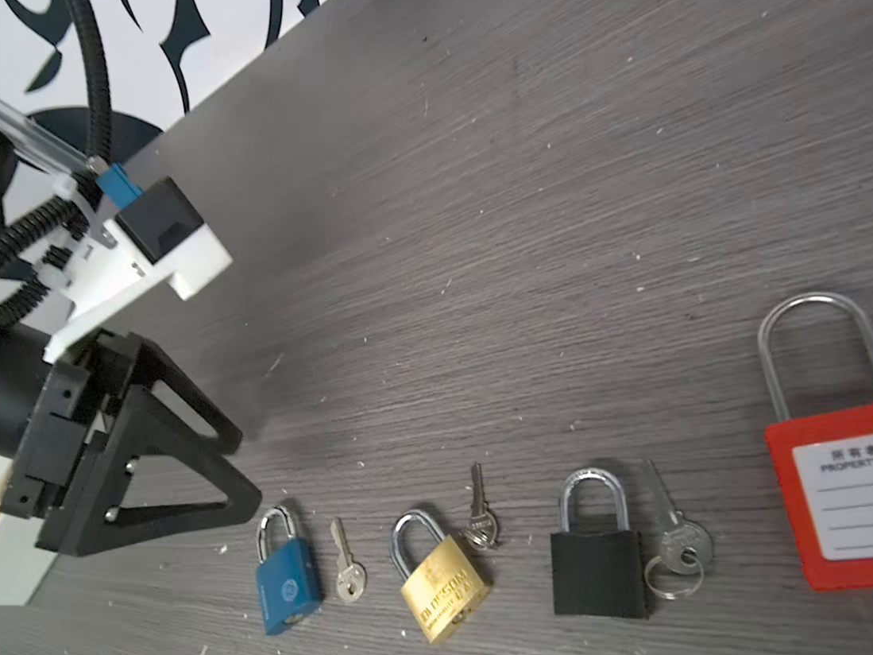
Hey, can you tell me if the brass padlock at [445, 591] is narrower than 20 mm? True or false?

false

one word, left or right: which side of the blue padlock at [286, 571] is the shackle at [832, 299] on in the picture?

right

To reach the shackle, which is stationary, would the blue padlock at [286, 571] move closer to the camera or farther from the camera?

closer

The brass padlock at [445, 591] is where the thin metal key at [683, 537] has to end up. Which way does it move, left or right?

left

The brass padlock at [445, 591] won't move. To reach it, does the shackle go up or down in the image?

down

